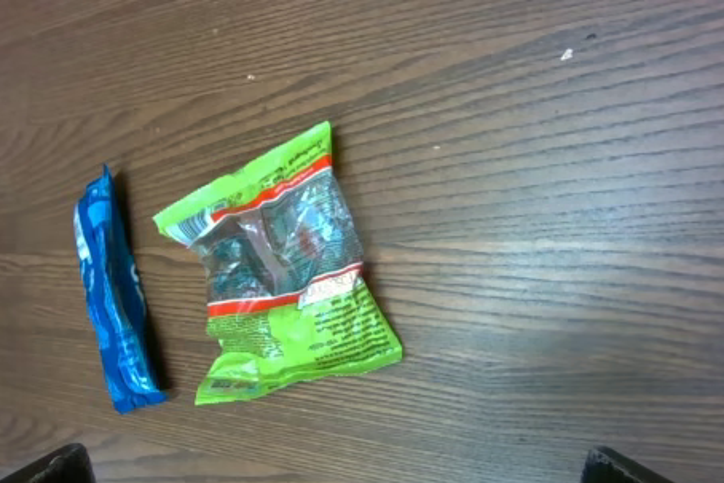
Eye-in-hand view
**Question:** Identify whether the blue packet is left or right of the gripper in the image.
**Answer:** left

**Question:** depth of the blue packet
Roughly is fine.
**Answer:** 40 cm

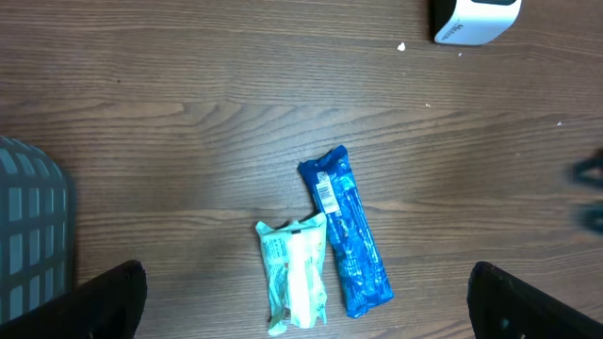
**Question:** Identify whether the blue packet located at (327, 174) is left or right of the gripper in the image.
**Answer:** right

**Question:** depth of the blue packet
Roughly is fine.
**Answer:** 35 cm

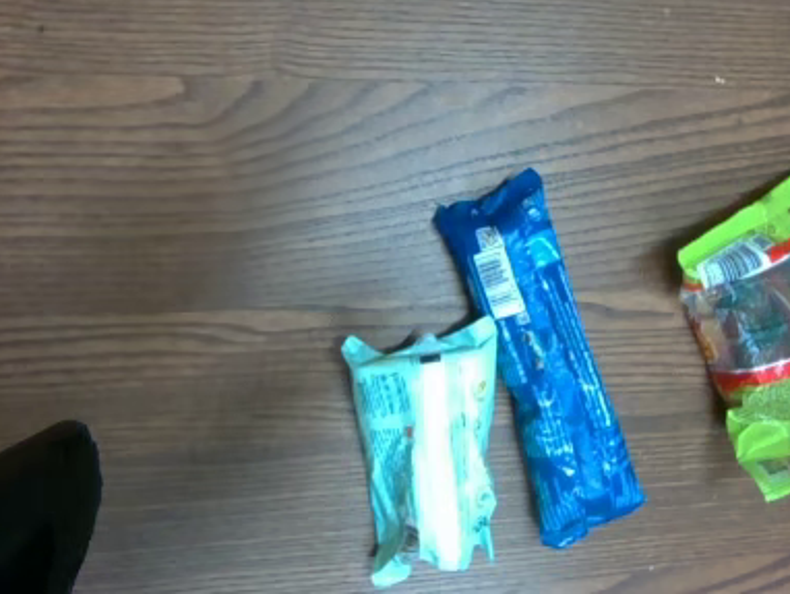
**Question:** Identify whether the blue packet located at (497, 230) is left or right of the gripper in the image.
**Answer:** right

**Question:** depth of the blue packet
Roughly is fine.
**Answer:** 35 cm

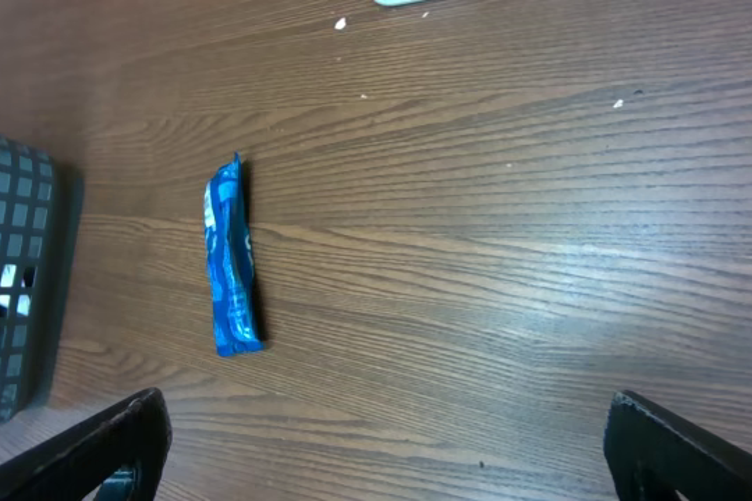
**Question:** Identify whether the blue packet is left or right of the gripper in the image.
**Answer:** left

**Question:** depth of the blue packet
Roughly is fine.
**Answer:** 43 cm

